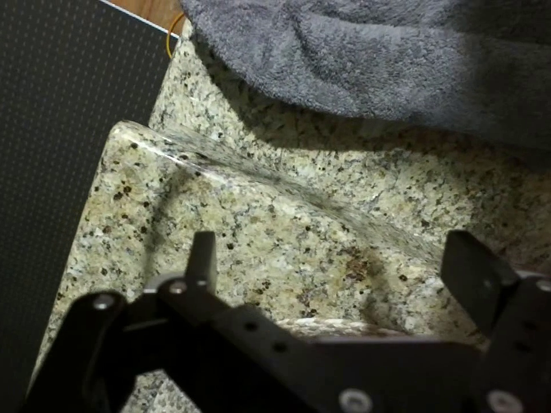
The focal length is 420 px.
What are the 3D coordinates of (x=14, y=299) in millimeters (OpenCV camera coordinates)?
(-1011, 362, 1583)

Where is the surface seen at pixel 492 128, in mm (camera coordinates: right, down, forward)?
(190, -68, 381)

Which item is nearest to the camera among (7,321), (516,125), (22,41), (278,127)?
(516,125)

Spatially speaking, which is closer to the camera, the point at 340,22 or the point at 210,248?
the point at 210,248

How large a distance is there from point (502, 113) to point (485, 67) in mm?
44

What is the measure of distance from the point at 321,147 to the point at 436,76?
13.4 cm

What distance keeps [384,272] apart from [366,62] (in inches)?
7.01

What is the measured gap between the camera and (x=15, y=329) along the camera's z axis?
1635 mm

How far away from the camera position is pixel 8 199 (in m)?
1.43

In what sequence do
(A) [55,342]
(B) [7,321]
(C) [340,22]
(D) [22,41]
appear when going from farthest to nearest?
(B) [7,321] → (D) [22,41] → (C) [340,22] → (A) [55,342]

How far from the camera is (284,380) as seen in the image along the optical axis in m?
0.07

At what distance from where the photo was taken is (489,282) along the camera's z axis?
0.13m

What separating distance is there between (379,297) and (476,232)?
6.73 inches

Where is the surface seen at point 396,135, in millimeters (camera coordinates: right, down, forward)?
(126, -74, 446)

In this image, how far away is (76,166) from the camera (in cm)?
138.2

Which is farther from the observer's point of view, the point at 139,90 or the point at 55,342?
the point at 139,90

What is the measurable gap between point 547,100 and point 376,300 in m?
0.22

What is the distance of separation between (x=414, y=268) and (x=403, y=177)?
0.408 ft

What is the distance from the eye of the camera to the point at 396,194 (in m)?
0.47

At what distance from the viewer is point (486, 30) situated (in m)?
0.37

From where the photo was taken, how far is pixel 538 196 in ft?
1.51

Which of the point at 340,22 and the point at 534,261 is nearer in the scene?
the point at 340,22

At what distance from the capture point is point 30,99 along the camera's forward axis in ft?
4.29
